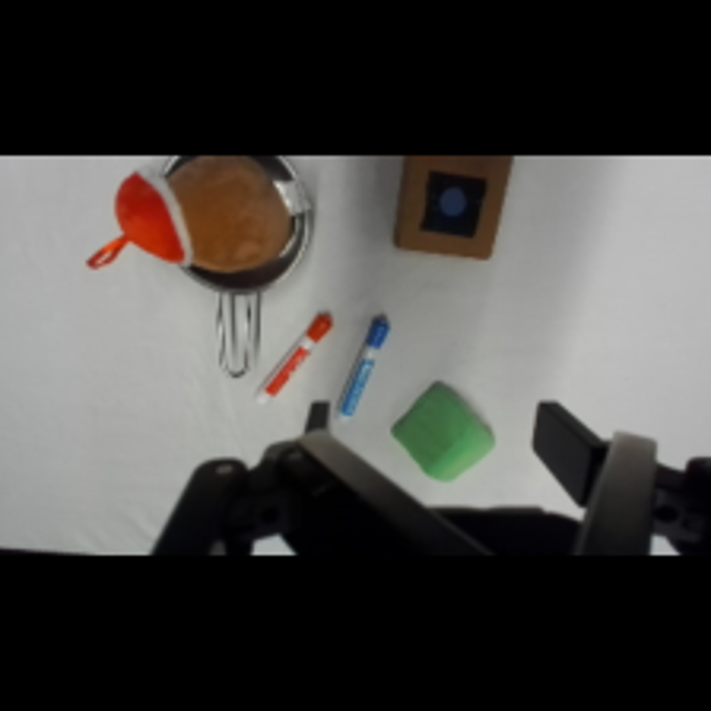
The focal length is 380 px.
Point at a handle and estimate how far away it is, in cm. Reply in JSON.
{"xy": [233, 328], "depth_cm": 41.5}
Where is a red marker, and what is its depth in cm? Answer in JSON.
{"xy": [322, 325], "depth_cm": 40.1}
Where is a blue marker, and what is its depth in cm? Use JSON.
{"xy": [379, 331], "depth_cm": 39.9}
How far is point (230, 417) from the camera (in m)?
0.451
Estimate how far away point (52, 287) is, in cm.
40.3
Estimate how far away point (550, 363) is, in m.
0.421
